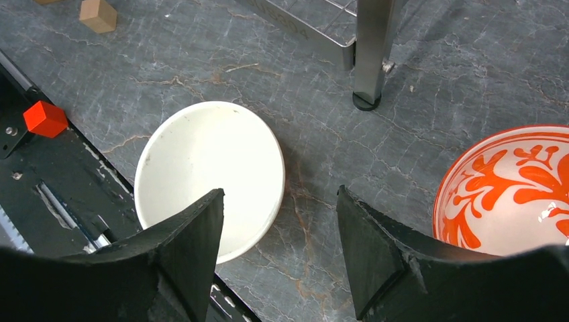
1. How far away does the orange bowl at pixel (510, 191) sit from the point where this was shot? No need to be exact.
0.19 metres
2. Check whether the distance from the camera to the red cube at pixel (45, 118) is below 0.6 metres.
Yes
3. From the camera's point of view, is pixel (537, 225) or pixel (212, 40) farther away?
Pixel (212, 40)
